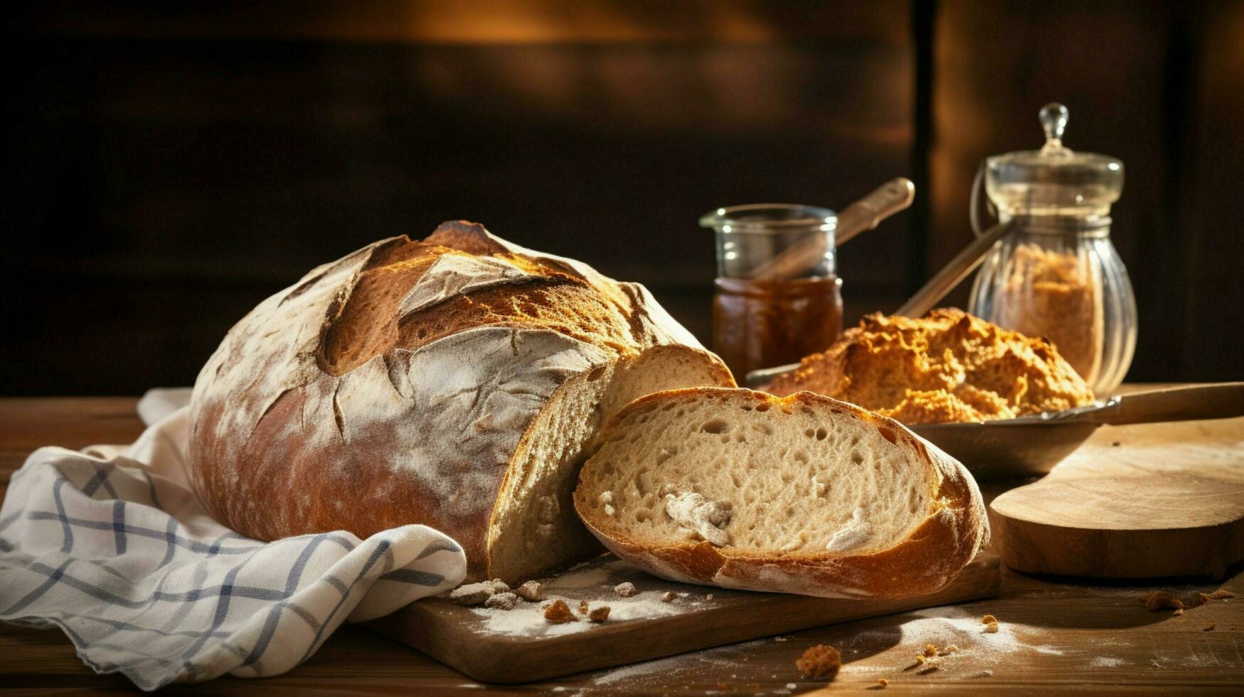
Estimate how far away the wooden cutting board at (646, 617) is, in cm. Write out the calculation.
Endpoints: (430, 657), (992, 553)
Physical span ~ 25.7 cm
Span in the image = sqrt((992 - 430)**2 + (657 - 553)**2) = 572 px
Focal length ~ 2450 px
Depth = focal length * physical span / span in the image = 2450 * 25.7 / 572 = 110.1 cm
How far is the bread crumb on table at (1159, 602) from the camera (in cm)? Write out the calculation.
Endpoints: (1139, 601), (1182, 601)
Physical span ~ 2.0 cm
Span in the image = 1182 - 1139 = 43 px
Depth = focal length * physical span / span in the image = 2450 * 2.0 / 43 = 114.0 cm
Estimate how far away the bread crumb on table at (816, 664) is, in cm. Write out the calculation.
Endpoints: (795, 663), (842, 663)
Physical span ~ 2.0 cm
Span in the image = 842 - 795 = 47 px
Depth = focal length * physical span / span in the image = 2450 * 2.0 / 47 = 104.3 cm
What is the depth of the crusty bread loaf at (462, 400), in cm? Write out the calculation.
Endpoints: (270, 298), (736, 383)
Physical span ~ 22.9 cm
Span in the image = sqrt((736 - 270)**2 + (383 - 298)**2) = 474 px
Depth = focal length * physical span / span in the image = 2450 * 22.9 / 474 = 118.4 cm
